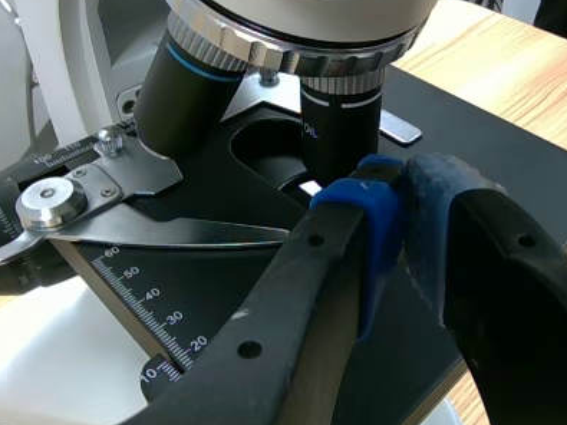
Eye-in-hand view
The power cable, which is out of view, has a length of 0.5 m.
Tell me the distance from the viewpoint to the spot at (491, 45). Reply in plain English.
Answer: The distance from the camera to the spot at (491, 45) is 23.7 inches.
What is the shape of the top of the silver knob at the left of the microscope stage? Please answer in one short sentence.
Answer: The top of the silver knob is round.
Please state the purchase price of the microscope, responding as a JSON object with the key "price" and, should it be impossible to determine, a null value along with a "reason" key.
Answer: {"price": null, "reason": "The purchase price of the microscope cannot be determined from the photo."}
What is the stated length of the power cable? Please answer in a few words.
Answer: It is 0.5 m.
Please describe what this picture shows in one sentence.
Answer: The picture shows a close view of a microscope's black stage and objective lenses, with a dark gripper with blue tips reaching in from the lower edge.
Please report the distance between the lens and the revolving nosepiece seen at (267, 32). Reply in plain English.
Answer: The estimated depth of the revolving nosepiece seen at (267, 32) from the camera is 4.5 inches.
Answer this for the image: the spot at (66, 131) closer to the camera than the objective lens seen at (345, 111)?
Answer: no
